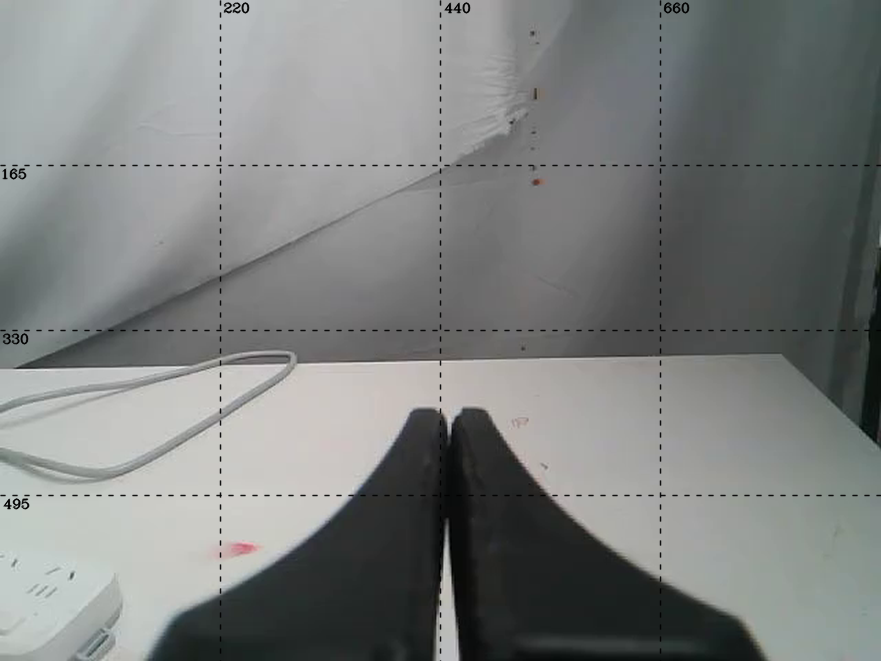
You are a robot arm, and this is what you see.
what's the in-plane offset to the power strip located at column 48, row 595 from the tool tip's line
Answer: 21.3 cm left, 20.8 cm down
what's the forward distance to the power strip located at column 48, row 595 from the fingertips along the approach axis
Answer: 19.7 cm
